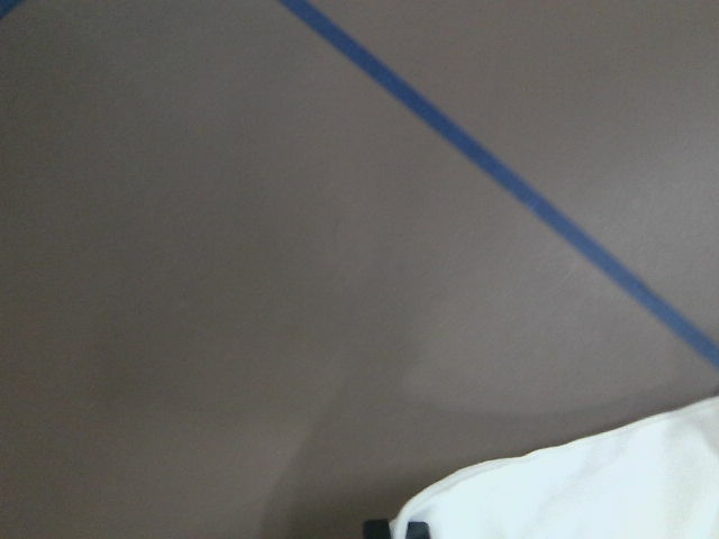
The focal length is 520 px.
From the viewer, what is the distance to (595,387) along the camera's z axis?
0.764 feet

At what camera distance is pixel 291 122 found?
0.24 metres

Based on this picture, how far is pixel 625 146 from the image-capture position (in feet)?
0.88

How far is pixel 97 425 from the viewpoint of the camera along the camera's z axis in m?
0.19

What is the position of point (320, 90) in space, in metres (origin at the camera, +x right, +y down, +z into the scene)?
(-0.018, -0.085, 0.244)

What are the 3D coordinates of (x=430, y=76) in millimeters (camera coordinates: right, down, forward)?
(35, -96, 257)

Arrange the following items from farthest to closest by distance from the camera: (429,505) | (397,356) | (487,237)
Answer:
(487,237) > (397,356) > (429,505)

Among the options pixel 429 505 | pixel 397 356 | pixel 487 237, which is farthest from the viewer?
pixel 487 237

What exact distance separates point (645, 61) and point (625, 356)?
0.544ft

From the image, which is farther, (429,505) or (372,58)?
(372,58)

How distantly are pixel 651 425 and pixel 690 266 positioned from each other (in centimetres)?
8.3

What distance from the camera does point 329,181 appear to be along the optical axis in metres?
0.23

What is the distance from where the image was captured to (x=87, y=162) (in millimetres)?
215

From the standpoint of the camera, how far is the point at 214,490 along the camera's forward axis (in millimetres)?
196

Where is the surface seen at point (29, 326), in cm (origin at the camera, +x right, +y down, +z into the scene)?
(-12.5, 2.0, 19.7)

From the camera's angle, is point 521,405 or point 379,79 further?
point 379,79

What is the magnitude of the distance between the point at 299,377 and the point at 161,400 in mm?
53

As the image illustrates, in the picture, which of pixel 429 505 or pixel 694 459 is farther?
pixel 694 459

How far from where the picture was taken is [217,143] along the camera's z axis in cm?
22.8

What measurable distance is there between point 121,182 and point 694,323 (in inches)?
10.62

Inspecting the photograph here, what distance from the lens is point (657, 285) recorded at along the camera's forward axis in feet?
0.83

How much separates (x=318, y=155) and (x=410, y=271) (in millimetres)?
67

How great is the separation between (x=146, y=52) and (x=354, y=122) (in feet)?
0.32
